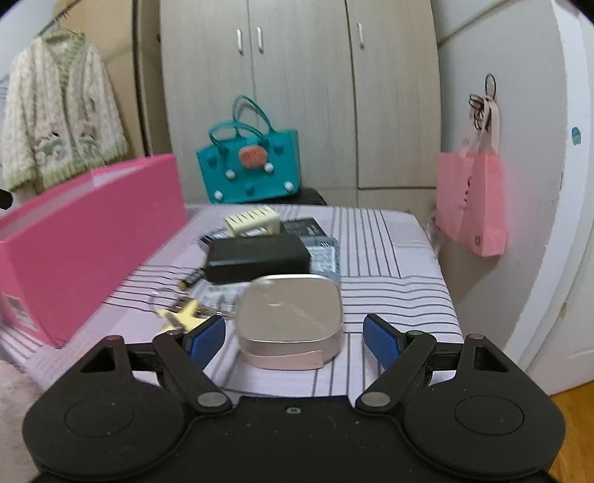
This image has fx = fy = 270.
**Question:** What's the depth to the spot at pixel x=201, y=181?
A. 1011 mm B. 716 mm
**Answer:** A

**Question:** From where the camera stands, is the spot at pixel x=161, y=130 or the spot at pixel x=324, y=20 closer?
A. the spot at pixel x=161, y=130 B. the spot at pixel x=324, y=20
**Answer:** B

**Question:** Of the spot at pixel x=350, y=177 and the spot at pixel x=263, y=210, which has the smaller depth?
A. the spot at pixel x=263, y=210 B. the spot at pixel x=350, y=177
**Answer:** A

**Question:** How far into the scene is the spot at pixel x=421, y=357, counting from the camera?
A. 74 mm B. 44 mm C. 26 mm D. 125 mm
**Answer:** A

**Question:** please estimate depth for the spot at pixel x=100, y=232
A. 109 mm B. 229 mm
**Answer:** B

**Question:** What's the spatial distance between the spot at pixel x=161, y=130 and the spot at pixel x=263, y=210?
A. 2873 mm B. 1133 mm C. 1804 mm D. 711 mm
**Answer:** B

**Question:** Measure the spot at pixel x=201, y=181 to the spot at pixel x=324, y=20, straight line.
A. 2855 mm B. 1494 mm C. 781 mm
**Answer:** C

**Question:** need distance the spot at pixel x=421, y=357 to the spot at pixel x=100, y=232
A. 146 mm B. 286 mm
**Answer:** B

